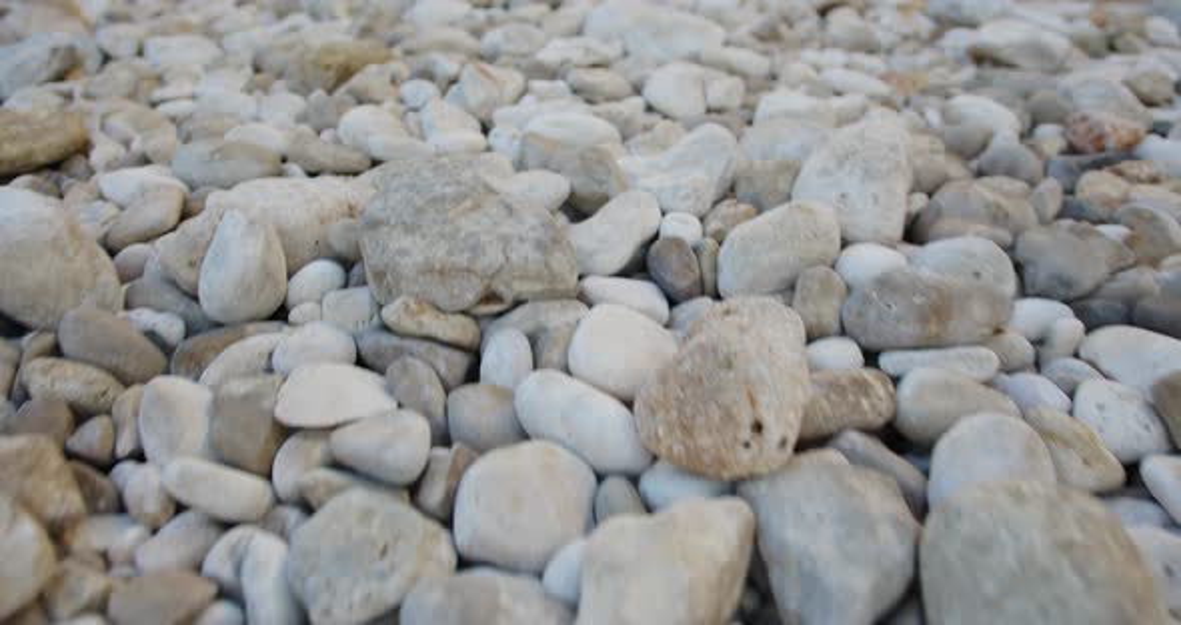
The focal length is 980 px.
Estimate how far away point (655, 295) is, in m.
0.425
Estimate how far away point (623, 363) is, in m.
0.368
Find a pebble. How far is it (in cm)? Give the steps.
Location: (729, 391)
Edges: (675, 463), (791, 311)
Apparent size = √((791 - 675)² + (463 - 311)²) = 191 px
Physical size ≈ 6.4 cm
Distance = focal length × physical size / apparent size = 980 × 6.4 / 191 = 32.8 cm
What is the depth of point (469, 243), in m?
0.401
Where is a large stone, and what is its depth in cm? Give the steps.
Location: (461, 239)
Edges: (363, 215), (577, 271)
Apparent size = √((577 - 363)² + (271 - 215)²) = 221 px
Physical size ≈ 9.2 cm
Distance = focal length × physical size / apparent size = 980 × 9.2 / 221 = 40.8 cm
